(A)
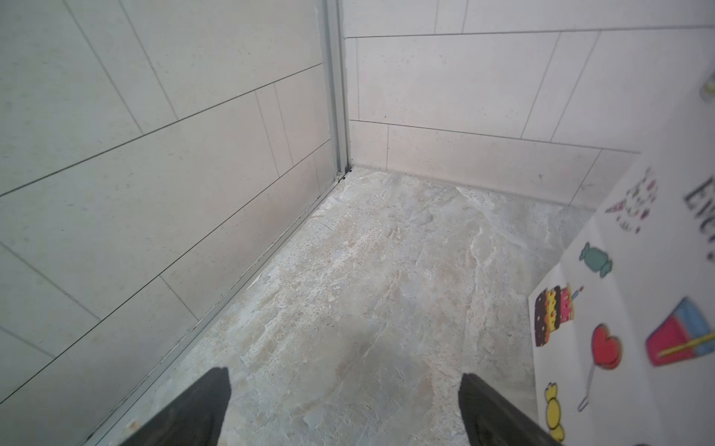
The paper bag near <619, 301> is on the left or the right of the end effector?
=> right
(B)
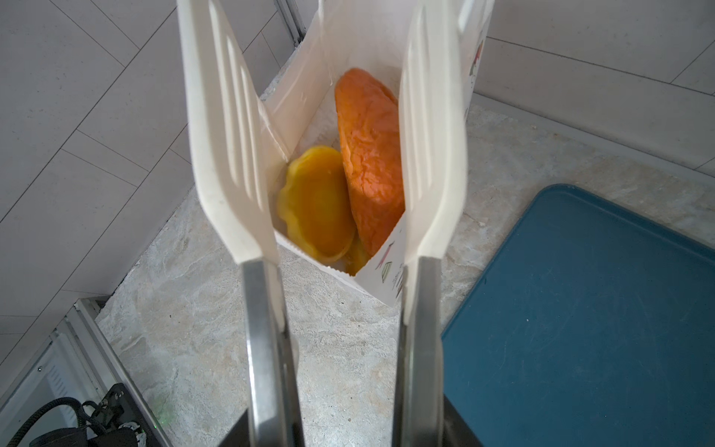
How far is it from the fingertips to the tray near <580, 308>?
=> around 355 mm
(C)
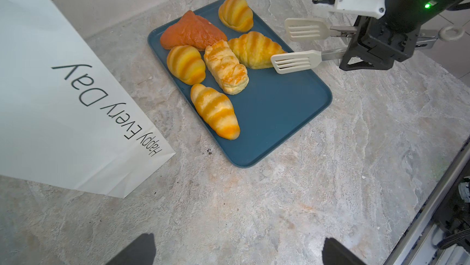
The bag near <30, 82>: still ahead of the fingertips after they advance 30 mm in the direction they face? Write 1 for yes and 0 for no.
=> 1
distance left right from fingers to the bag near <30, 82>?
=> 138 mm left
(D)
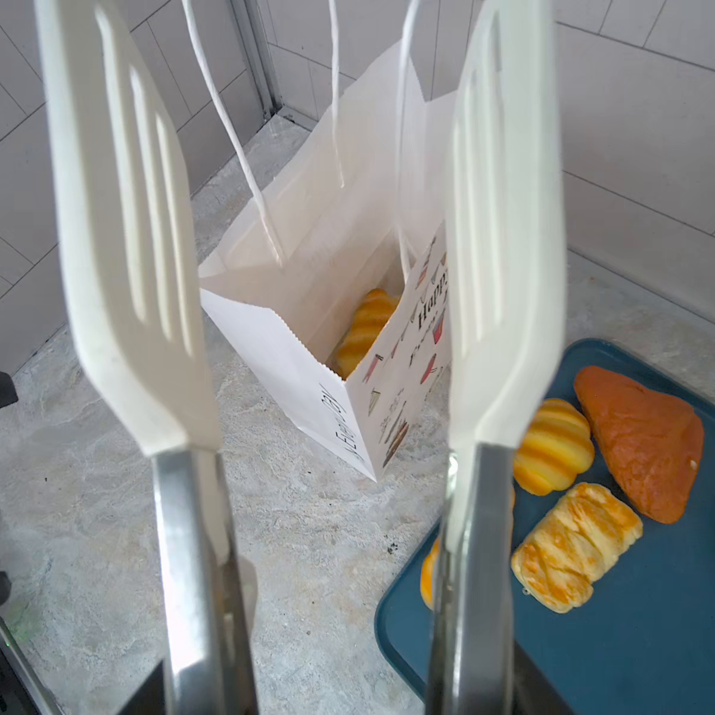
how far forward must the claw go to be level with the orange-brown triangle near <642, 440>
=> around 240 mm
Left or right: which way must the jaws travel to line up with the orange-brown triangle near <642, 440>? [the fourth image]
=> right
